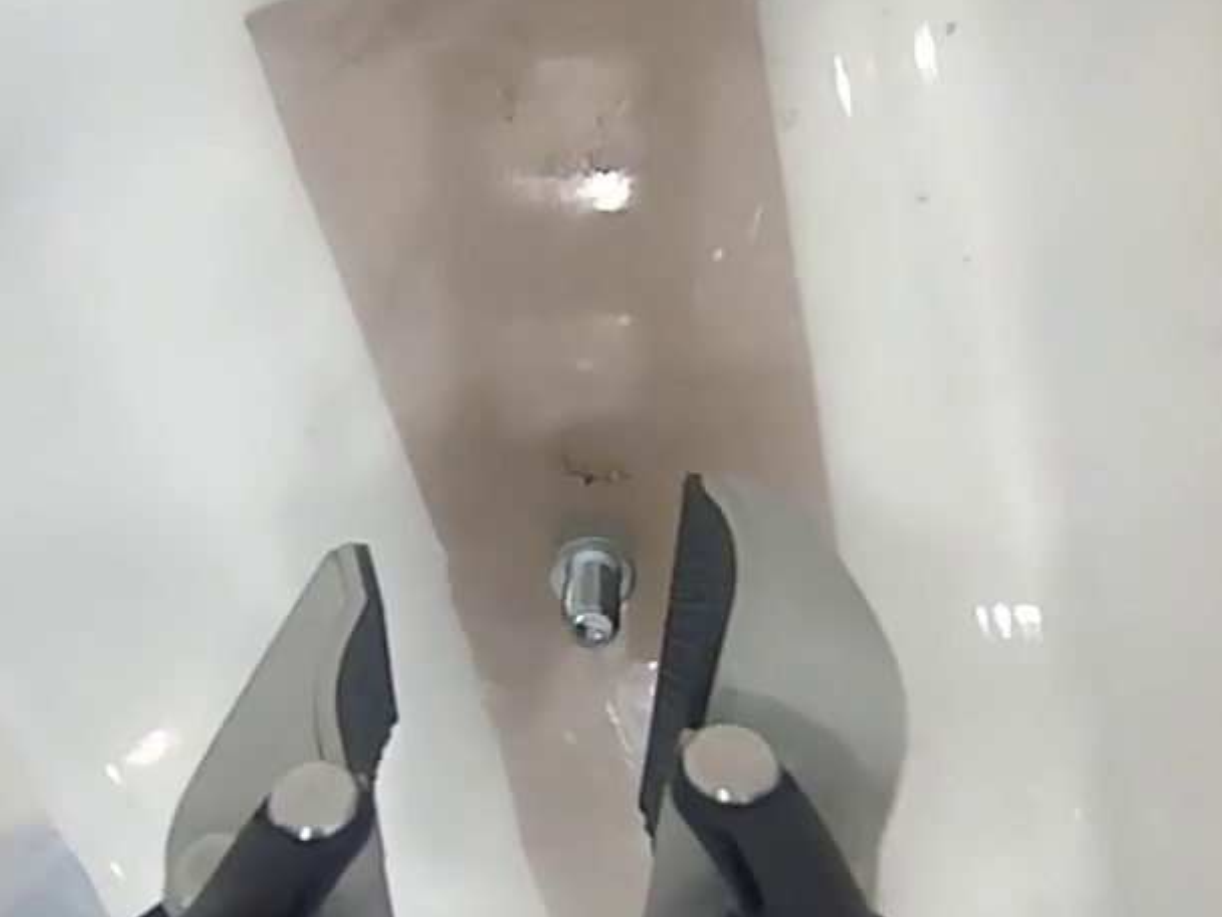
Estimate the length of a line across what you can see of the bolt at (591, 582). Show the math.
Actual size ≈ 1.7 cm
Endpoints: (591, 535), (591, 646)
Size in pixels = 646 - 535 = 111 px
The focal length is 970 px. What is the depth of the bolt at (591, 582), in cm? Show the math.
Distance from the camera = focal length · actual size / size in pixels = 970 · 1.7 / 111 = 14.9 cm
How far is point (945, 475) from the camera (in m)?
0.14
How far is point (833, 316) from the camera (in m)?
0.13
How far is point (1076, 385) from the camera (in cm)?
12.9
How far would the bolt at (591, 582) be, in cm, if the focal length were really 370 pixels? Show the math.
Distance from the camera = focal length · actual size / size in pixels = 370 · 1.7 / 111 = 5.7 cm
